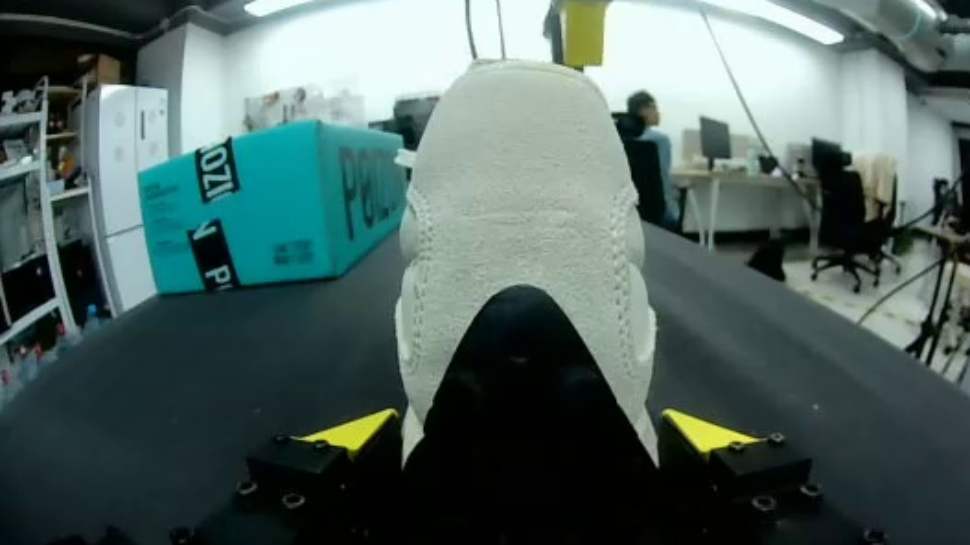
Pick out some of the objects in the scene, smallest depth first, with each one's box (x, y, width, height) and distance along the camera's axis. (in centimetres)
- teal cardboard box: [140, 122, 267, 171], 31.9 cm
- black office chair: [812, 169, 73, 124], 246.5 cm
- computer monitor: [394, 96, 44, 55], 256.1 cm
- computer monitor: [810, 138, 42, 41], 268.7 cm
- computer monitor: [699, 118, 34, 51], 297.4 cm
- white desk: [672, 168, 147, 88], 306.5 cm

